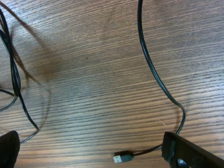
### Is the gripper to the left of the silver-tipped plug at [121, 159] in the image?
Yes.

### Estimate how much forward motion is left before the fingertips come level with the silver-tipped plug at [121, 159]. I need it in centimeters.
Approximately 10.4 cm.

